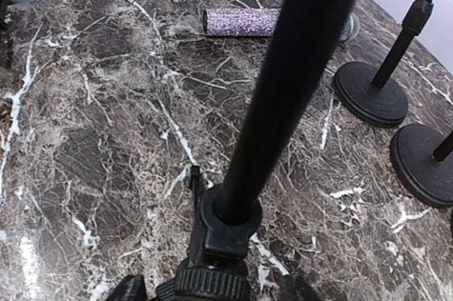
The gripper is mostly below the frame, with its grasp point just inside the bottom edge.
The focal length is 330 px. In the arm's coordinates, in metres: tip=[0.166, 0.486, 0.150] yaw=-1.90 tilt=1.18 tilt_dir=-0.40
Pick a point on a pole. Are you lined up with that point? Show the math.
Pole: at (298, 62)
Where the gripper would land if lowered straight down: (212, 290)
Error right in the picture ≈ 0.002 m
Error up in the picture ≈ 0.016 m
Picture right, in the arm's axes = (cos(yaw), sin(yaw)) = (cos(-1.90), sin(-1.90)) = (-0.323, -0.946)
Picture up, in the arm's axes = (-sin(yaw), cos(yaw)) = (0.946, -0.323)
Move = error right * picture right + error up * picture up = 0.002 * (-0.323, -0.946) + 0.016 * (0.946, -0.323) = (0.014, -0.007) m
New position = tip + move = (0.166, 0.486) + (0.014, -0.007) = (0.180, 0.479) m
Length of the move = sqrt(0.014^2 + (-0.007)^2) = 0.016 m
Lined up (within 0.02 m)? 0.016 < 0.02, so yes
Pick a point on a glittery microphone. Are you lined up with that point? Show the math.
Glittery microphone: at (223, 21)
Where the gripper would land if lowered straight down: (212, 290)
Error right in the picture ≈ 0.033 m
Error up in the picture ≈ 0.339 m
Picture right, in the arm's axes = (cos(yaw), sin(yaw)) = (cos(-1.90), sin(-1.90)) = (-0.323, -0.946)
Picture up, in the arm's axes = (-sin(yaw), cos(yaw)) = (0.946, -0.323)
Move = error right * picture right + error up * picture up = 0.033 * (-0.323, -0.946) + 0.339 * (0.946, -0.323) = (0.310, -0.141) m
New position = tip + move = (0.166, 0.486) + (0.310, -0.141) = (0.476, 0.345) m
Length of the move = sqrt(0.310^2 + (-0.141)^2) = 0.341 m
Lined up (within 0.02 m)? 0.341 >= 0.02, so no
